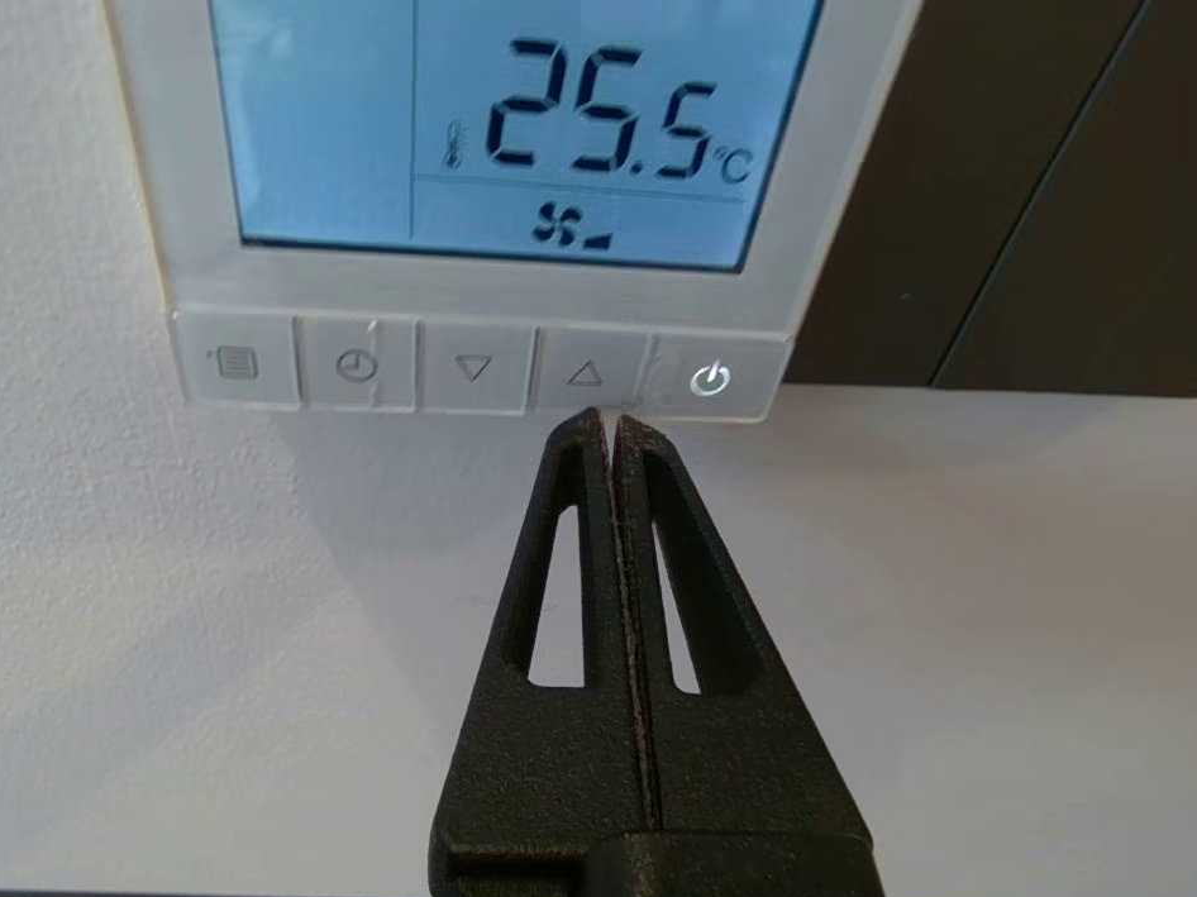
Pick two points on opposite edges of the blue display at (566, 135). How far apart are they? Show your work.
Real span ≈ 6.3 cm
Opposite edges: (228, 135), (780, 135)
Apparent span = 780 - 228 = 552 px
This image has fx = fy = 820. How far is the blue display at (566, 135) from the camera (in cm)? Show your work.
Depth = focal length · real span / apparent span = 820 · 6.3 / 552 = 9.4 cm
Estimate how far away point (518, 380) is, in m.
0.116
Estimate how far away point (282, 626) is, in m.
0.168
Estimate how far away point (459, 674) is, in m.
0.180
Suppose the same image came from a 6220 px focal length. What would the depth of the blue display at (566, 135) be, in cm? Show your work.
Depth = focal length · real span / apparent span = 6220 · 6.3 / 552 = 71.0 cm
